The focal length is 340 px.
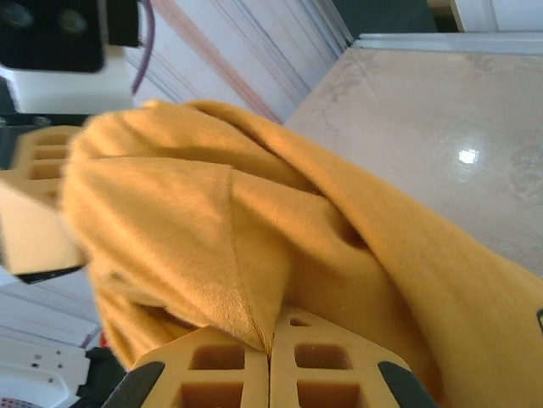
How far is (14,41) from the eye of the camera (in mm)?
132

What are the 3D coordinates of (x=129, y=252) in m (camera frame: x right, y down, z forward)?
(-0.035, 0.012, 0.083)

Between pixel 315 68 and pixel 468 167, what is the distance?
0.49 meters

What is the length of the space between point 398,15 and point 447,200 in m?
0.45

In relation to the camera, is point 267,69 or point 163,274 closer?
point 163,274

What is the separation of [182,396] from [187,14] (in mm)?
705

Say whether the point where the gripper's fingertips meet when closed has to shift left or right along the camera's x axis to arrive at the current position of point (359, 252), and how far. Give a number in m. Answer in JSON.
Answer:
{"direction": "right", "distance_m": 0.024}

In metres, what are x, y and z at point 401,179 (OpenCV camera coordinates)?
(0.186, -0.031, 0.469)

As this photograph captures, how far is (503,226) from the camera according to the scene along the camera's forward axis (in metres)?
0.35

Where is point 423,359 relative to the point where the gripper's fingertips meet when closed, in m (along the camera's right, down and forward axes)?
(0.043, 0.011, 0.001)

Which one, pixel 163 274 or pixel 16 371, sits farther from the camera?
pixel 16 371

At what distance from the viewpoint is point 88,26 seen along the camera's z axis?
139 millimetres

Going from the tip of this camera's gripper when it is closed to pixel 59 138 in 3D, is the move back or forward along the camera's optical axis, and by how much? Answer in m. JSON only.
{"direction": "forward", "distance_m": 0.033}

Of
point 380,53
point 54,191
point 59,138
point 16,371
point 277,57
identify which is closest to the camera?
point 54,191

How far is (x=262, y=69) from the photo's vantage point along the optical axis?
2.420ft

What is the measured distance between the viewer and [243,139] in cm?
9.9

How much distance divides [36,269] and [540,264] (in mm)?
397

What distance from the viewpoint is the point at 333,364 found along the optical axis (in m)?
0.07

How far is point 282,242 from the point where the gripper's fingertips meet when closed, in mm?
24

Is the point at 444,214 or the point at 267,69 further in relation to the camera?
the point at 267,69

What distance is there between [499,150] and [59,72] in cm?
45.1

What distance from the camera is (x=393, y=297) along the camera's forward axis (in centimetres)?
9.3

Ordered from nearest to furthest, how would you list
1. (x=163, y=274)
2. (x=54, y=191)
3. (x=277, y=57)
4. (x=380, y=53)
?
(x=163, y=274) → (x=54, y=191) → (x=380, y=53) → (x=277, y=57)

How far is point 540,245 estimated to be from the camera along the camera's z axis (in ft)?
1.07

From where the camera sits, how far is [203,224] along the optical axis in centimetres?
8.3

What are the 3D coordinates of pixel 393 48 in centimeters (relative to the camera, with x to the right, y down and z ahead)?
(23.9, -29.5, 64.0)

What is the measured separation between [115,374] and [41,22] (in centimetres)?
48.8
